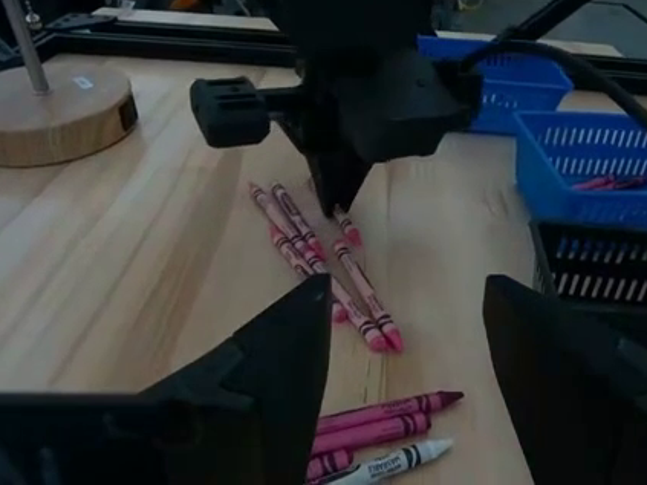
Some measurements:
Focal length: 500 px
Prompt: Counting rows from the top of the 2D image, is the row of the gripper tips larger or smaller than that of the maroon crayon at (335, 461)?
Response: smaller

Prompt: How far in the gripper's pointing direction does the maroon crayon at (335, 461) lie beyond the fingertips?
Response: 6.6 centimeters

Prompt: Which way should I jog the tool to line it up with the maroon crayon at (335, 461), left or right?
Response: left

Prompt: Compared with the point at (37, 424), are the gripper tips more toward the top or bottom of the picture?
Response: top

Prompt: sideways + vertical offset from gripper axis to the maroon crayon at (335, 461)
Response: left 2.4 centimeters; down 11.6 centimeters

